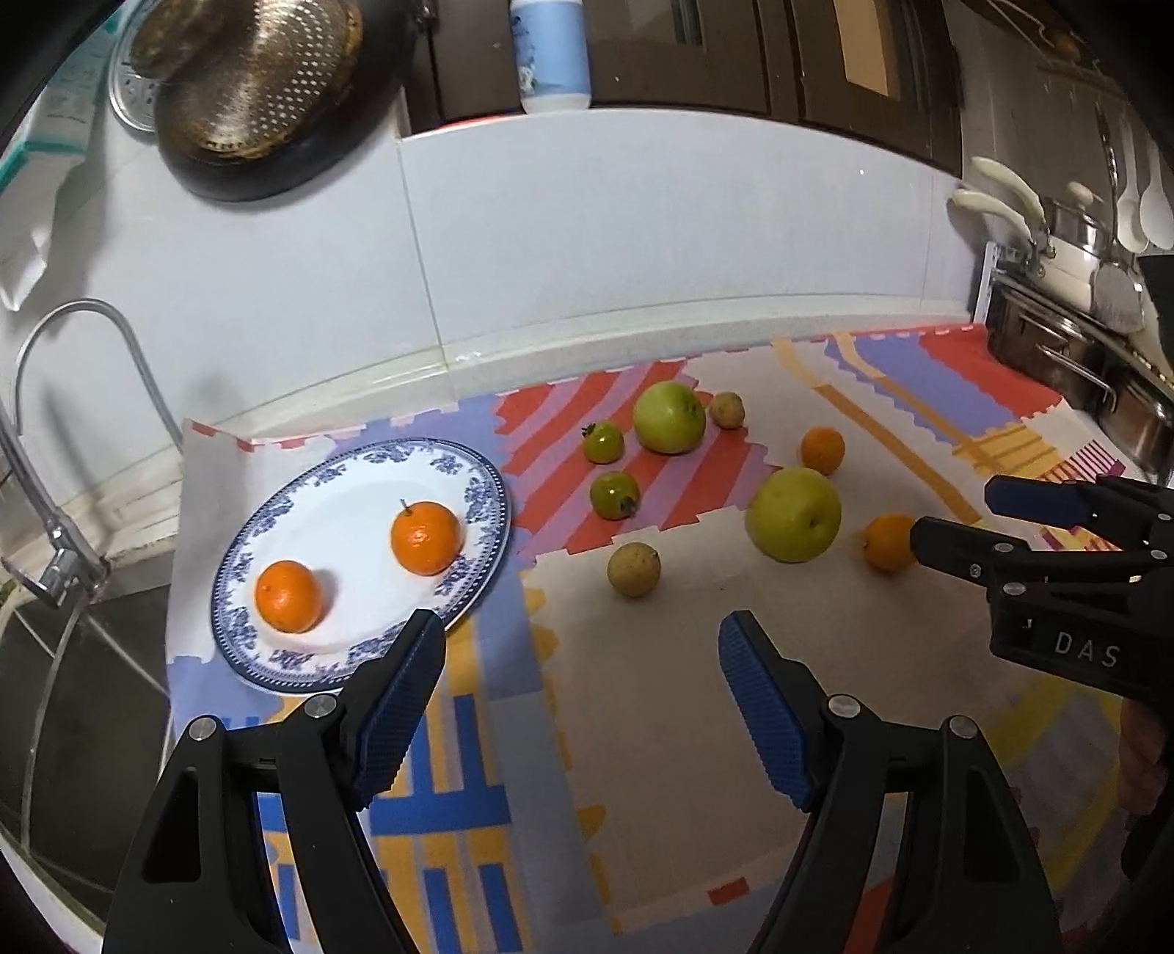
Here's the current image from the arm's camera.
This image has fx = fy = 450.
[request] Shove the dark green fruit at pixel x=613, y=492 away from the orange at pixel x=287, y=594: does it go right or left in this picture?
[reply] right
[request] From the camera's viewpoint, on which side of the dark green fruit at pixel x=613, y=492 is the orange at pixel x=287, y=594 located: left or right?
[reply] left
[request] If the camera swivels sideways, in which direction, right or left, does the blue-and-white plate at pixel x=328, y=521 get centred before it is lost?
[reply] left
